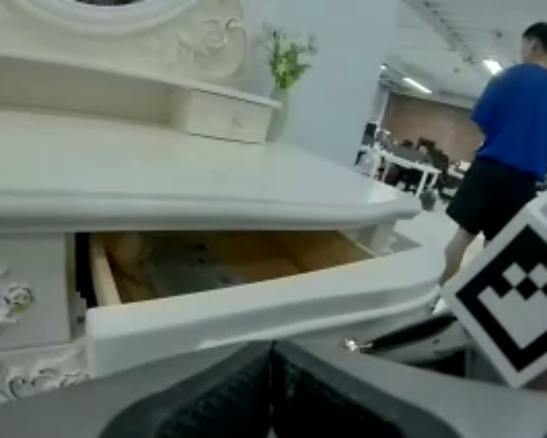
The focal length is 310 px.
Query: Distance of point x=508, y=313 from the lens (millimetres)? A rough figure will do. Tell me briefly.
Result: Roughly 126 mm from the viewpoint.
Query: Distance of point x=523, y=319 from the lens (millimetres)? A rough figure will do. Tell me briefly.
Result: Roughly 121 mm from the viewpoint.
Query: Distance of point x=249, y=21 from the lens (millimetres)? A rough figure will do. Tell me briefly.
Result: Roughly 583 mm from the viewpoint.
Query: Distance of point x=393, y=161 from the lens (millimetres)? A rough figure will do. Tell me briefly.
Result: Roughly 5839 mm from the viewpoint.
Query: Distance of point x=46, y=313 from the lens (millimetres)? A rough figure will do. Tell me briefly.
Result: Roughly 223 mm from the viewpoint.
